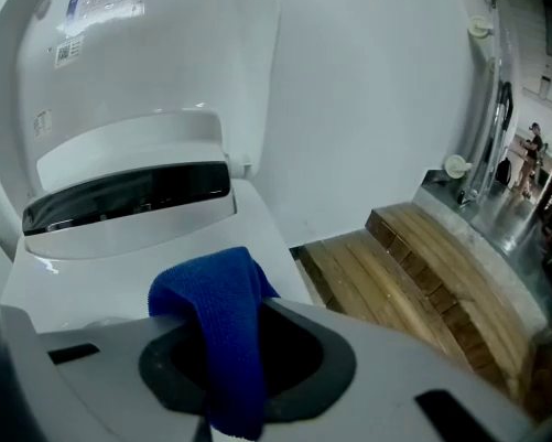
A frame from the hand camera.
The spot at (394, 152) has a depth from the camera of 22.0in.
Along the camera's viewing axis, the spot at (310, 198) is 21.8in out.
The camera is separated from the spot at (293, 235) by 25.1in.
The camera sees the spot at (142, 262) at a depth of 5.1in.
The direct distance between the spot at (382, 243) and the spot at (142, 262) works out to 32.9in.
